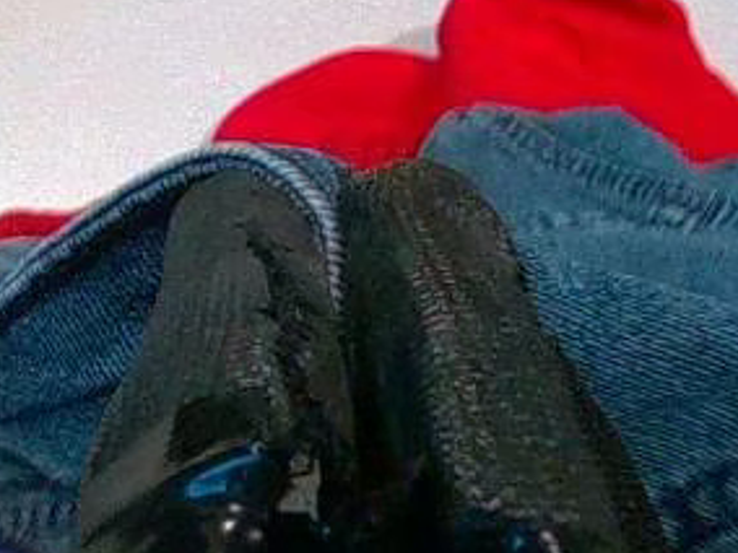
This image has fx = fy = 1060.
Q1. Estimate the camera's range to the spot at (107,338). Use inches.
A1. 4.6 inches

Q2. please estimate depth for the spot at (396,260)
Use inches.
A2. 3.0 inches

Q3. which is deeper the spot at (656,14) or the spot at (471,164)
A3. the spot at (656,14)

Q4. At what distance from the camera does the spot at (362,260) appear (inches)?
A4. 3.2 inches

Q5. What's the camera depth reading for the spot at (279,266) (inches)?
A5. 3.0 inches

